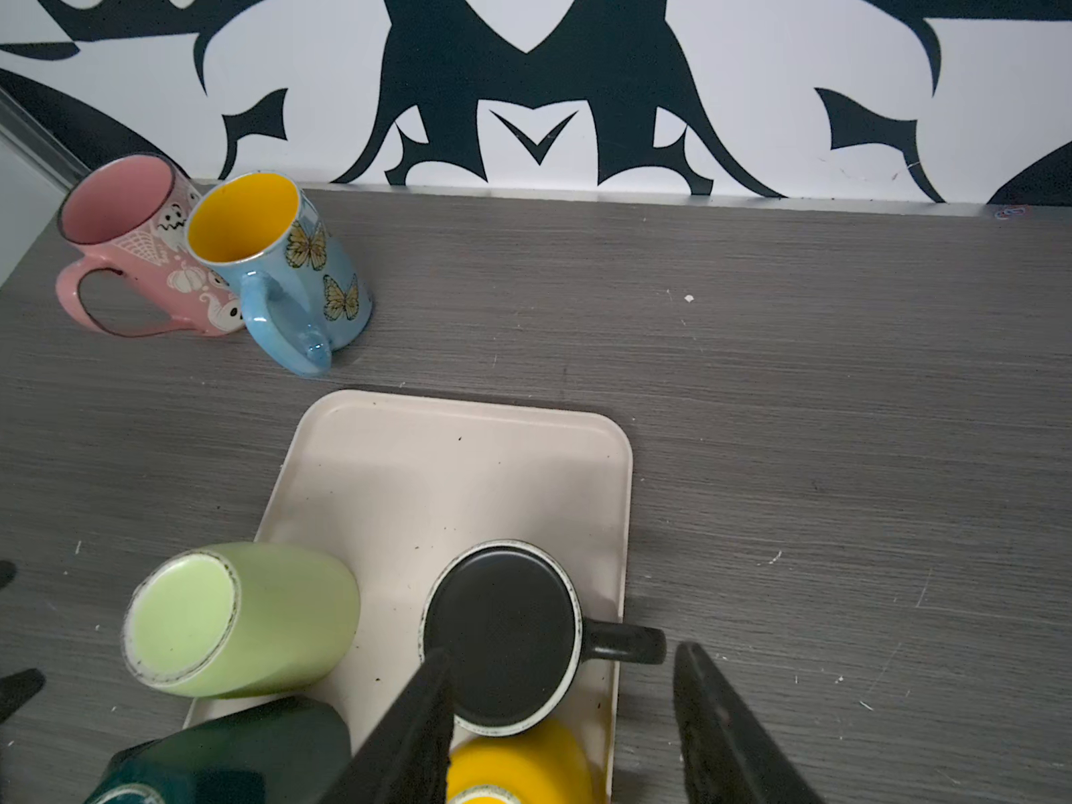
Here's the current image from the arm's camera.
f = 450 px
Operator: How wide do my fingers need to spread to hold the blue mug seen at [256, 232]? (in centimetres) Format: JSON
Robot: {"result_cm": 7.9}
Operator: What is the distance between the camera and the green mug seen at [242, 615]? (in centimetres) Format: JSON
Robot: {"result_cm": 22.5}
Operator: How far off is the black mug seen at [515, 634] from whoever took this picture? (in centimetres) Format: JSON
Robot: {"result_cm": 21.6}
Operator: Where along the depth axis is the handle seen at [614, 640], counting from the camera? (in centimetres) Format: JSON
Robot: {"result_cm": 22.2}
